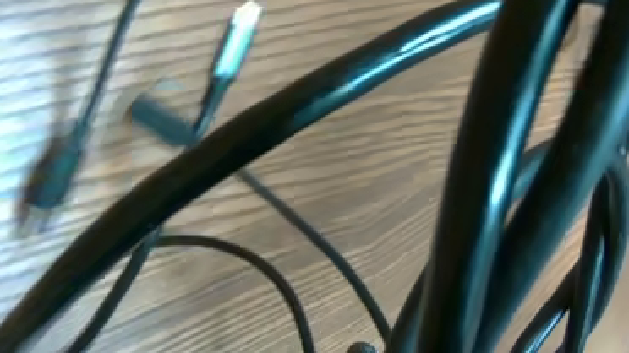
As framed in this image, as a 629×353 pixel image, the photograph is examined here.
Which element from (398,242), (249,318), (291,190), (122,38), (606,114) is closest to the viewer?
(606,114)

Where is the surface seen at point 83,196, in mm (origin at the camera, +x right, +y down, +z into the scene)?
(-99, 9, 259)

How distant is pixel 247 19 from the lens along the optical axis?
326 mm

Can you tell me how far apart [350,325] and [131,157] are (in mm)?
162

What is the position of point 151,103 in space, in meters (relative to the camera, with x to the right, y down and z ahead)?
(-0.078, -0.035, 0.284)

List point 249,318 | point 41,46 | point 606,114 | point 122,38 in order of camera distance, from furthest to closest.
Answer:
point 249,318
point 122,38
point 41,46
point 606,114

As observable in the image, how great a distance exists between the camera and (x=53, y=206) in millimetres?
251

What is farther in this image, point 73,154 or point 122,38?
point 122,38

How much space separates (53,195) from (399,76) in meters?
0.24

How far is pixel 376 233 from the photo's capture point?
0.37 m

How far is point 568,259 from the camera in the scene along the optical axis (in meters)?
0.53

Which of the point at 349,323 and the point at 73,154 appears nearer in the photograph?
the point at 73,154

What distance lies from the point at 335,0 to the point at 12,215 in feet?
0.75

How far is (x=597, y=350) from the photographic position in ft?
1.78

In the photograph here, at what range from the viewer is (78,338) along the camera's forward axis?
25.1 cm

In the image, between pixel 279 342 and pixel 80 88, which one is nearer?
pixel 80 88

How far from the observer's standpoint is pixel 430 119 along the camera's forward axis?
418mm

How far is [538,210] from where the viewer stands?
0.07 meters

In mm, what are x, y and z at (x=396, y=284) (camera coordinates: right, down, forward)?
(57, 74, 372)

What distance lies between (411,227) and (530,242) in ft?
1.07

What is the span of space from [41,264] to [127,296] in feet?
0.12

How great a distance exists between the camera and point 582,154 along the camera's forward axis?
6.3cm

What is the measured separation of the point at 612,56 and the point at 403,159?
1.097 feet
